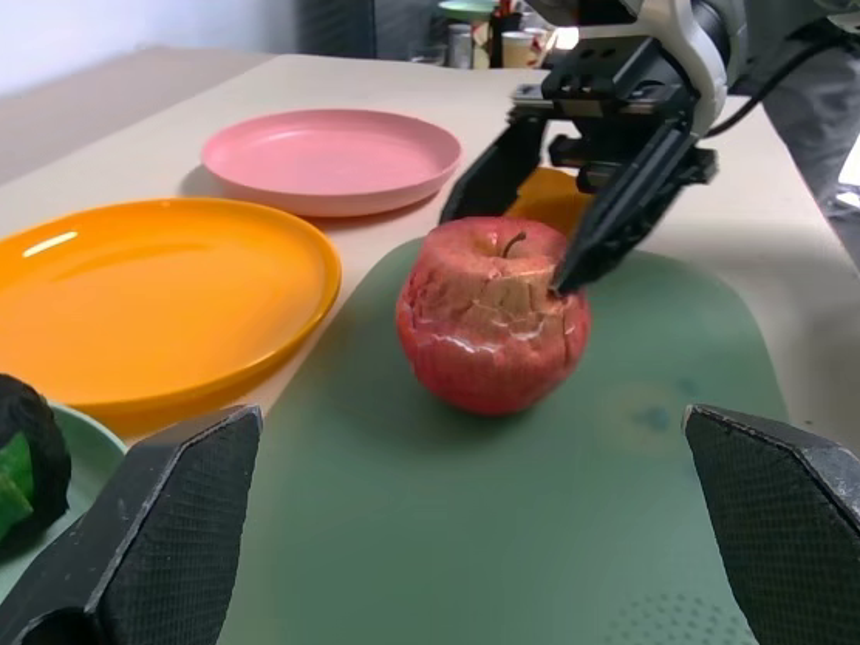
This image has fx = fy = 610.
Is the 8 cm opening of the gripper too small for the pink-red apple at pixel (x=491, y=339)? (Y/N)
N
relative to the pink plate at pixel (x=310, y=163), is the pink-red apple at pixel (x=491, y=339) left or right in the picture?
Right
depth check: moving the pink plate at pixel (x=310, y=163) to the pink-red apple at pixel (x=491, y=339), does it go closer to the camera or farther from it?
Closer
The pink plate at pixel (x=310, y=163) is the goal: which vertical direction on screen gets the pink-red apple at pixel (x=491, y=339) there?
Up
